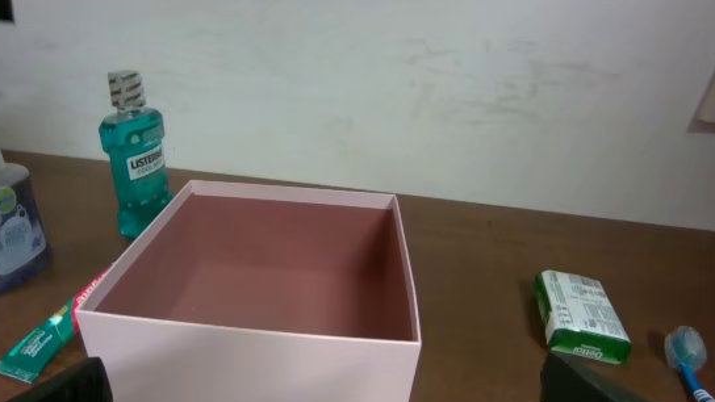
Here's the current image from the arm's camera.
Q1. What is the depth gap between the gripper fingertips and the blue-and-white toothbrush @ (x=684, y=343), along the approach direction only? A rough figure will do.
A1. I'd say 8 inches.

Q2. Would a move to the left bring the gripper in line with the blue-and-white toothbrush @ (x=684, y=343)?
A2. no

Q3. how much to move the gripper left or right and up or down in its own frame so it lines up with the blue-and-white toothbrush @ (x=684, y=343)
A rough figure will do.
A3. The gripper should go 12 inches right and 6 inches down.

